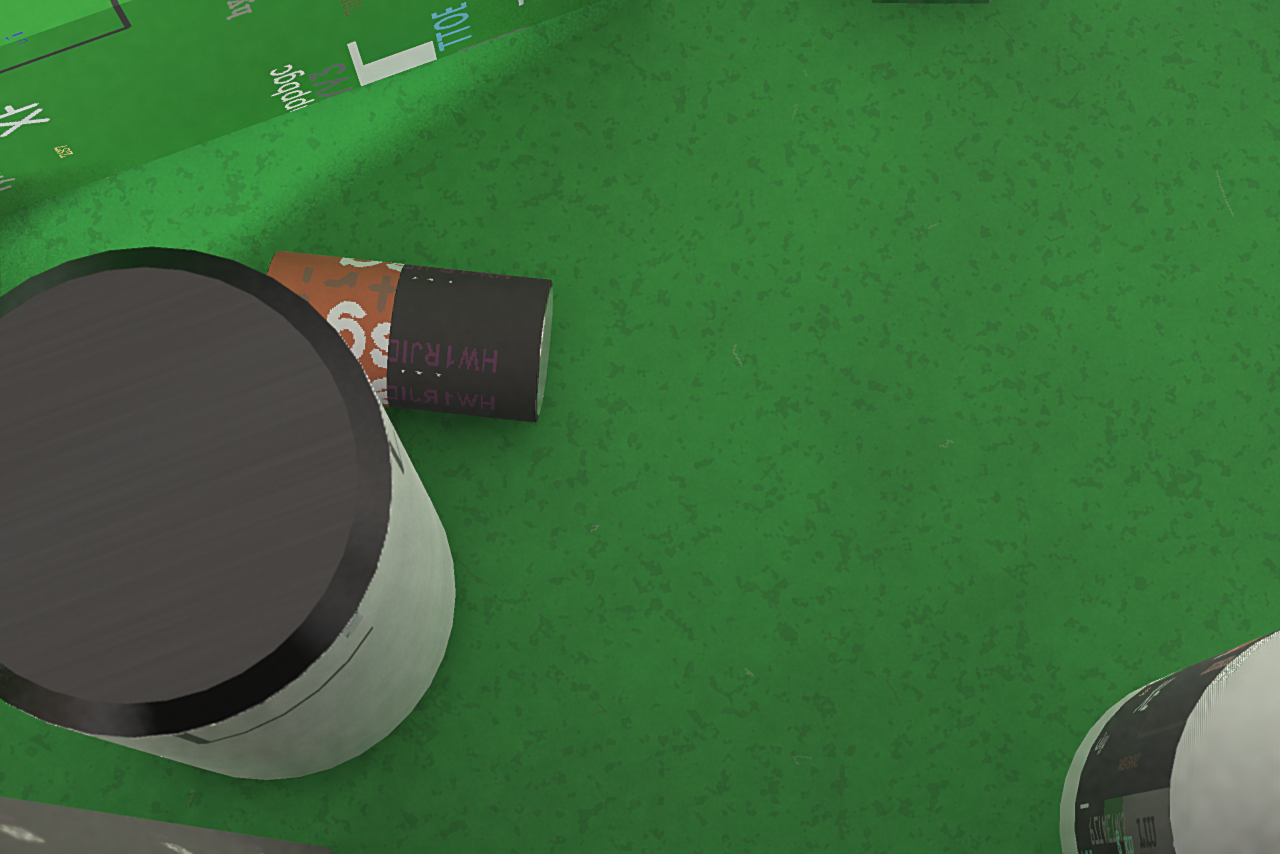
Q: How far back from the lens is the battery at (434, 331)?
A: 16.0 in.
Q: Depth of the can at (207, 520) from the viewer?
A: 12.0 in.
Q: What is the distance between the camera and the spot at pixel (326, 371)?
A: 12.1 in.
Q: Could you work out the distance between the can at (207, 520) and the battery at (434, 331)?
A: 4.3 in.
Q: Which is nearer to the camera, would you say: the spot at pixel (702, 697) or the spot at pixel (1184, 821)?
A: The spot at pixel (1184, 821).
